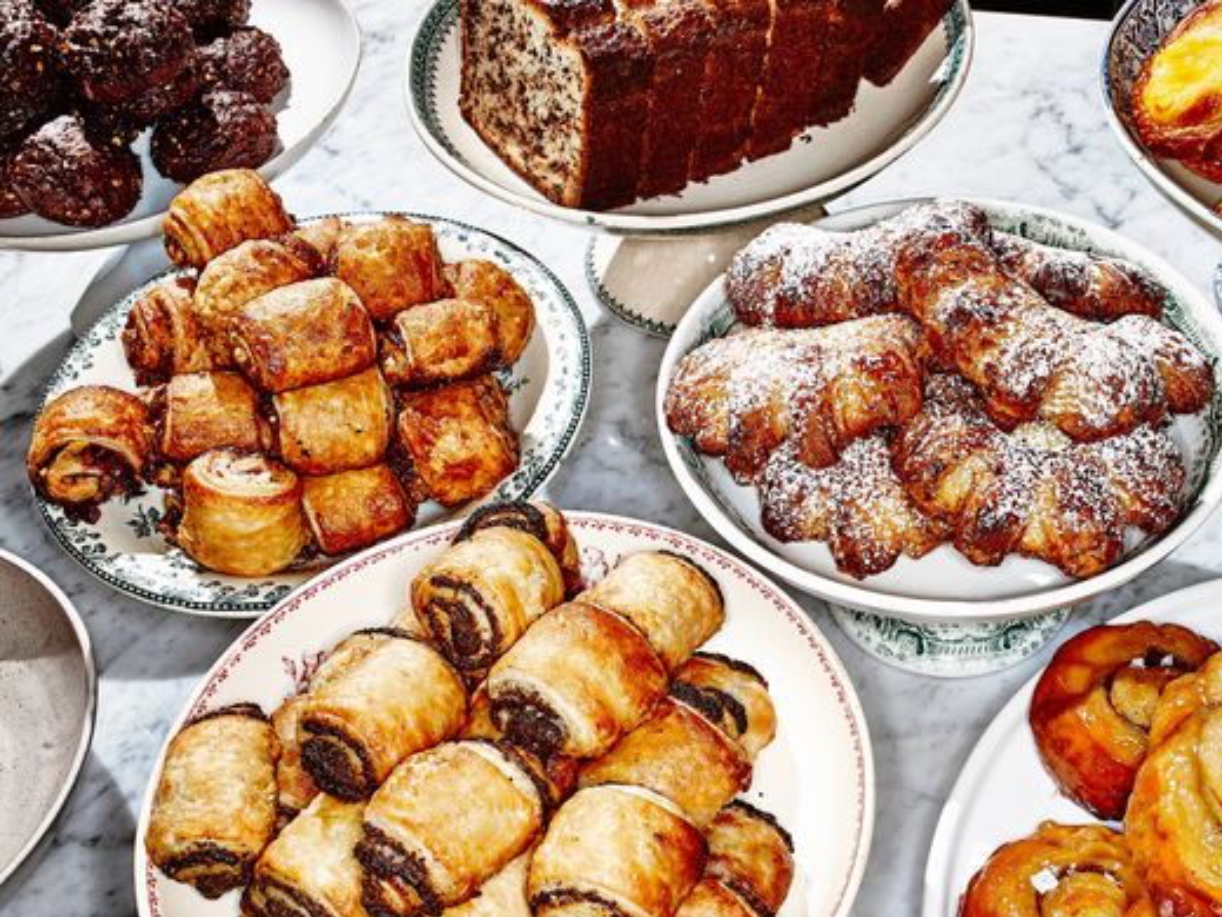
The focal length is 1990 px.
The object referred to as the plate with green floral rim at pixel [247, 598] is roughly 29 cm long.
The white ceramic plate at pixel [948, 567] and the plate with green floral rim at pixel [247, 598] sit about 34 cm from each other.
